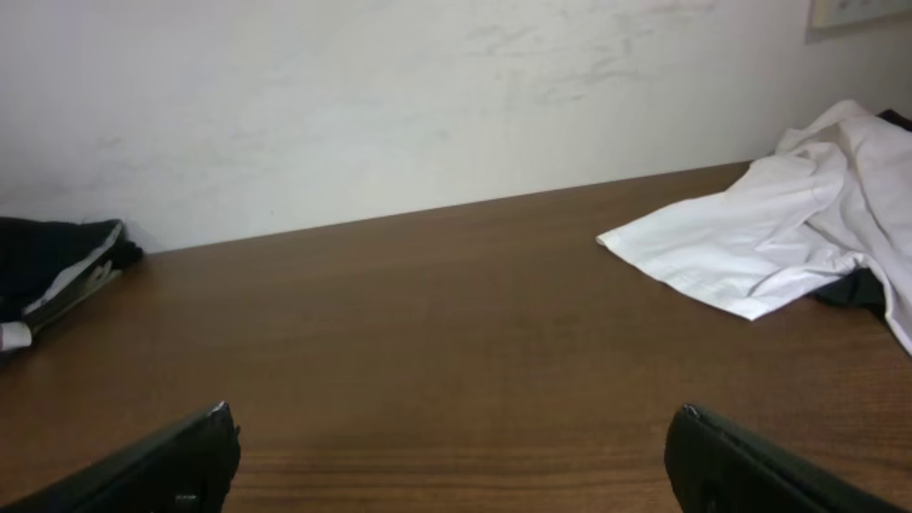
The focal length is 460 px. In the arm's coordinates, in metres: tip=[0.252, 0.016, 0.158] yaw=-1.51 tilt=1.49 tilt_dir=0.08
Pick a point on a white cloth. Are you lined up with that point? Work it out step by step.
White cloth: pixel (751, 244)
Going straight down, the gripper lands: below the picture
Offset right in the picture ~ 0.240 m
Offset up in the picture ~ 0.303 m
Picture right, in the arm's axes = (cos(yaw), sin(yaw)) = (cos(-1.51), sin(-1.51)) = (0.061, -0.998)
Picture up, in the arm's axes = (-sin(yaw), cos(yaw)) = (0.998, 0.061)
Move = offset right * picture right + offset up * picture up = 0.240 * (0.061, -0.998) + 0.303 * (0.998, 0.061) = (0.317, -0.221) m
Goal = tip + move = (0.252, 0.016) + (0.317, -0.221) = (0.569, -0.205) m
Length of the move = sqrt(0.317**2 + (-0.221)**2) = 0.386 m
Lined up (within 0.02 m)? 0.386 >= 0.02, so no
